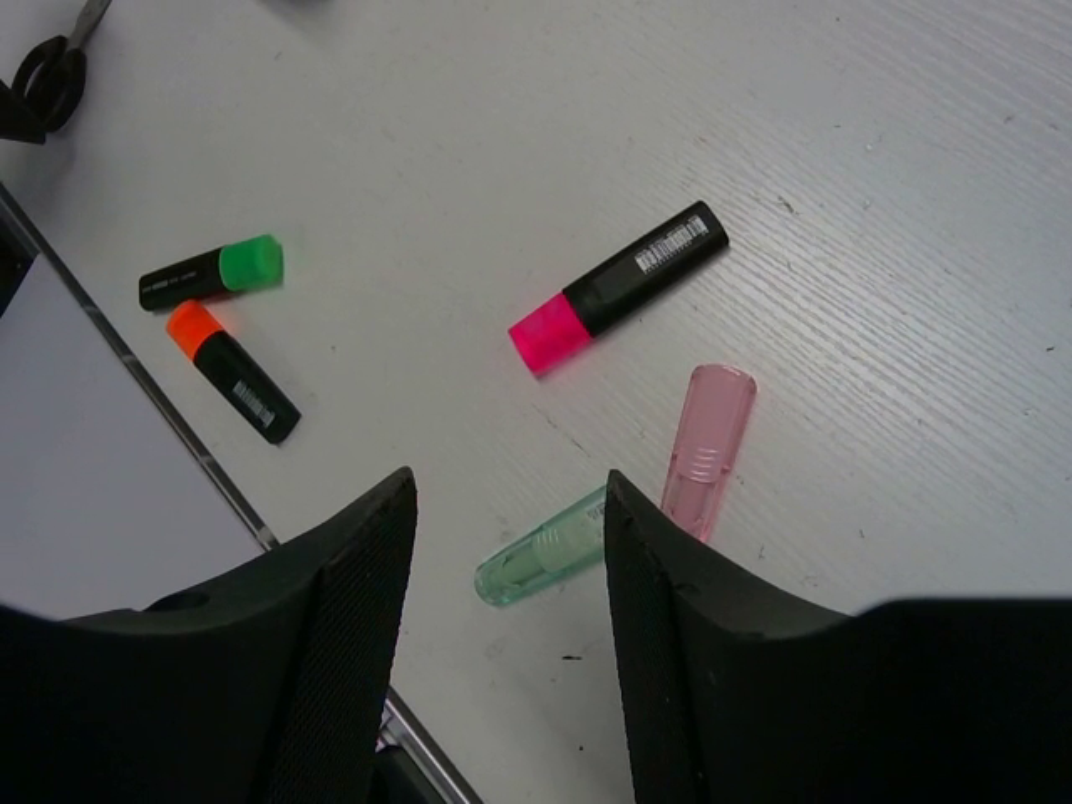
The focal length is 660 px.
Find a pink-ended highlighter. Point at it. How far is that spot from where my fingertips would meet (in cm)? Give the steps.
Where the fingertips would meet: at (508, 485), depth ≈ 14.9 cm
Pink-ended highlighter: at (620, 285), depth ≈ 28.8 cm
Forward = object depth - fingertip depth = 28.8 - 14.9 = 13.9 cm
Right of the fingertips ≈ 4.3 cm
Down from the fingertips ≈ -7.2 cm
Straight-line distance = √(forward² + right² + down²) = √(13.9² + 4.3² + (-7.2)²) = 16.2 cm
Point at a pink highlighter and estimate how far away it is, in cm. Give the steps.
Location: (721, 397)
Edges: (676, 441), (735, 460)
Span in pixels = √((735 - 676)² + (460 - 441)²) = 62 px
Actual span ≈ 2.5 cm
Distance = focal length · actual span / span in pixels = 660 · 2.5 / 62 = 26.6 cm
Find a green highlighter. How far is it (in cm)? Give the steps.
Location: (252, 263)
Edges: (204, 253), (216, 295)
Span in pixels = √((216 - 204)² + (295 - 253)²) = 44 px
Actual span ≈ 2.5 cm
Distance = focal length · actual span / span in pixels = 660 · 2.5 / 44 = 37.5 cm
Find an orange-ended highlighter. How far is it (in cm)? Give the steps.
Location: (218, 355)
Edges: (216, 386), (248, 356)
Span in pixels = √((248 - 216)² + (386 - 356)²) = 44 px
Actual span ≈ 2.5 cm
Distance = focal length · actual span / span in pixels = 660 · 2.5 / 44 = 37.5 cm
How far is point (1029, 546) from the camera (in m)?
0.238
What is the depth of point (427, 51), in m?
0.353
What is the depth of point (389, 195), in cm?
35.5
